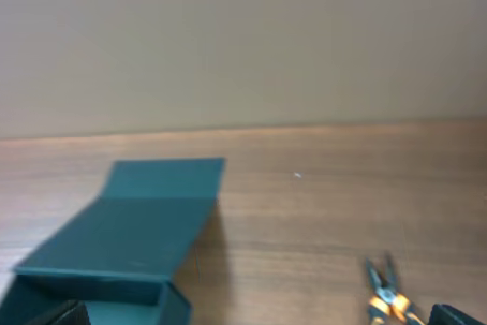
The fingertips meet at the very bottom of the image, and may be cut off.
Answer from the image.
To bring the tool in line with the lid, nudge it left.
The orange-black pliers lie ahead of the gripper tips, along the gripper axis, by 8.8 inches.
The forward offset of the lid from the gripper's fingertips along the gripper's axis is 12.0 inches.
The lateral offset of the orange-black pliers from the gripper fingertips is 5.5 inches to the right.
